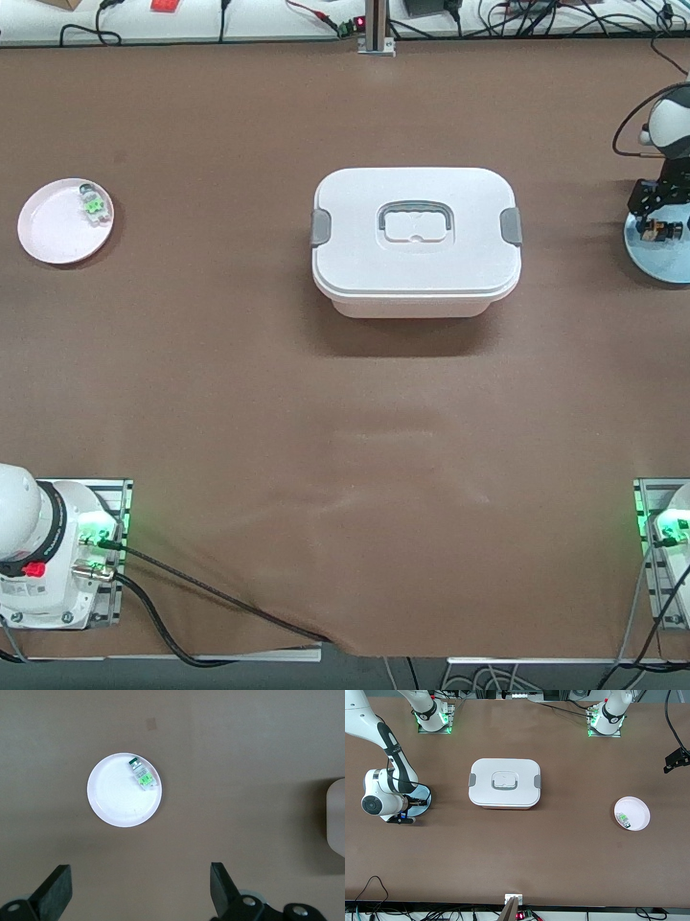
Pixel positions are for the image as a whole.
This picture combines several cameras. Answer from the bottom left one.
(1) To grab the component at column 141, row 773, do I steer left or right?
Solution: Left for the component at column 141, row 773.
(2) Is 35 centimeters more than the distance from the fingertips to the plate at column 115, row 798?
Solution: no
(3) how far ahead along the gripper direction is the component at column 141, row 773
Solution: It's 41.0 centimeters.
